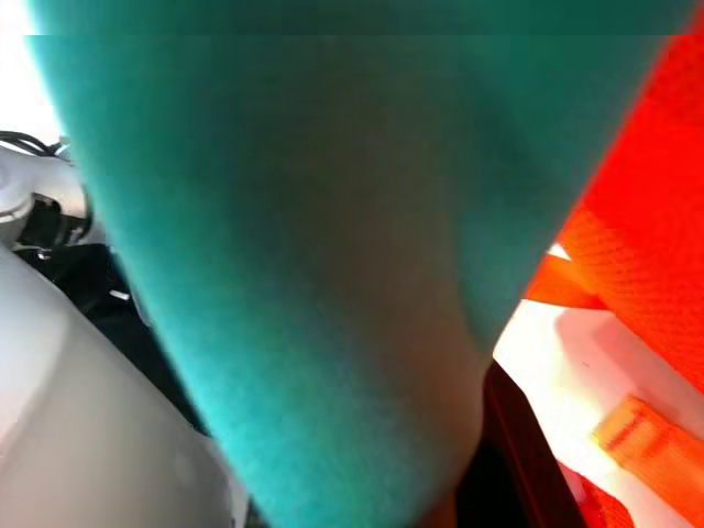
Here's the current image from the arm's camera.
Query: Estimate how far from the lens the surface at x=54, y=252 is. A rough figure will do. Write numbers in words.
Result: Thirty centimetres.
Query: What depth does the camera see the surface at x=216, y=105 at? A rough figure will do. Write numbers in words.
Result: Five centimetres.
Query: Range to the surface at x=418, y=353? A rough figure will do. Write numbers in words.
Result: Six centimetres.
